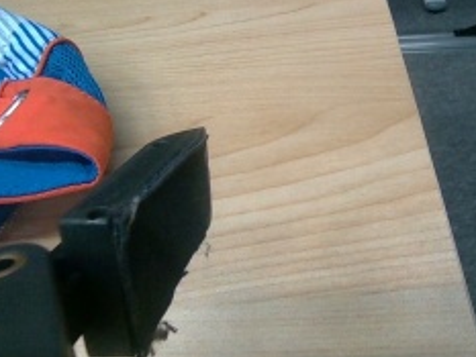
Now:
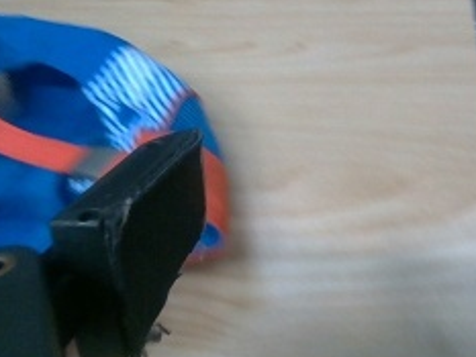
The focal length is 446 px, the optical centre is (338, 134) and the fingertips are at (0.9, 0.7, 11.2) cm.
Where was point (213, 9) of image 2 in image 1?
out of view
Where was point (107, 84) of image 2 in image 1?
out of view
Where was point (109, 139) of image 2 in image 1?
out of view
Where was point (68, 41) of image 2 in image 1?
out of view
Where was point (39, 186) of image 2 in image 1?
out of view
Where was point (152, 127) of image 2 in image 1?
[18, 79]
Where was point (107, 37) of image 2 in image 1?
out of view
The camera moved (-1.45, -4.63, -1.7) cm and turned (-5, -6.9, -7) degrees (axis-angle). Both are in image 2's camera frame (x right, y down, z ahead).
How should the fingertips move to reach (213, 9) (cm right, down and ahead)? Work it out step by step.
Match in image 1: out of view, so can't triangulate
Depth ≈ 31.5 cm
Right of the camera = (x - centre x) · depth / focal length = (213 - 338) · 31.5 / 446 = -8.8 cm
Down from the camera = (y - centre y) · depth / focal length = (9 - 134) · 31.5 / 446 = -8.8 cm
Offset = (right, down, depth) - fingertips = (-8.8, -8.8, 31.5) - (0.9, 0.7, 11.2) = (-9.7, -9.5, 20.3) cm
Would closing now pinch that exact spot? no
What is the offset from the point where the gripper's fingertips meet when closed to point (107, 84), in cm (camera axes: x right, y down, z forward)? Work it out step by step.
Match in image 1: out of view, so can't triangulate
Depth ≈ 20.6 cm
Right of the camera = (x - centre x) · depth / focal length = (107 - 338) · 20.6 / 446 = -10.7 cm
Down from the camera = (y - centre y) · depth / focal length = (84 - 134) · 20.6 / 446 = -2.3 cm
Offset = (right, down, depth) - fingertips = (-10.7, -2.3, 20.6) - (0.9, 0.7, 11.2) = (-11.6, -3.0, 9.4) cm
Would closing now pinch that exact spot? no
